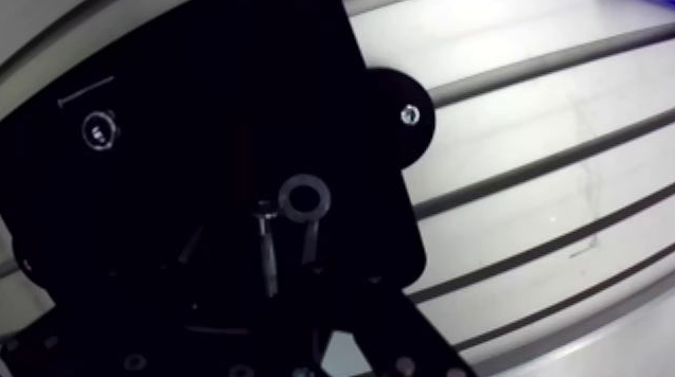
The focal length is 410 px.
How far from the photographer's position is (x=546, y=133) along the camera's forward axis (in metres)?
0.179

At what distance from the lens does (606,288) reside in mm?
221

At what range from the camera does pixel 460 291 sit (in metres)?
0.212

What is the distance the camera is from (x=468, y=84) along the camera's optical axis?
0.173 m

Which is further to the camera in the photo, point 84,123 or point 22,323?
point 22,323

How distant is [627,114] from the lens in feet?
0.577

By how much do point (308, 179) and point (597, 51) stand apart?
0.160 metres

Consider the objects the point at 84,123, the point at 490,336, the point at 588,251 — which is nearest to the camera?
the point at 84,123

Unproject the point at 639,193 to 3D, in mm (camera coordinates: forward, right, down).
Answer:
(194, 181, 2)

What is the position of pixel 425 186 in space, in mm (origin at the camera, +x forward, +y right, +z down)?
(187, 41, -1)

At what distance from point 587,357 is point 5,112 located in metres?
0.398

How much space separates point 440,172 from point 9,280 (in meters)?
0.275

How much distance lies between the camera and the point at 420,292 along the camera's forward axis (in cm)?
21.4

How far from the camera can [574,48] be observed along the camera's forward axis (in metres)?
0.168

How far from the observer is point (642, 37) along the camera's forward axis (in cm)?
16.4

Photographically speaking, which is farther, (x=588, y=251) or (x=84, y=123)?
(x=588, y=251)

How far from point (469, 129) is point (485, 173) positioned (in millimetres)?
23

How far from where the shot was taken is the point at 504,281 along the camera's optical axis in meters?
0.211

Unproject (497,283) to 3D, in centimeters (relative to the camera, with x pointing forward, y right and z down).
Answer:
(21.1, 9.0, 5.3)

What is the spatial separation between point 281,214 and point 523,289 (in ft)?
0.478

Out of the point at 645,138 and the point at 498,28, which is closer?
the point at 498,28

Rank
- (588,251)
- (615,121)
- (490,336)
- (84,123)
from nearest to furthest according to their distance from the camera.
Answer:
(84,123)
(615,121)
(588,251)
(490,336)

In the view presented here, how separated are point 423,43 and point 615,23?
107 mm
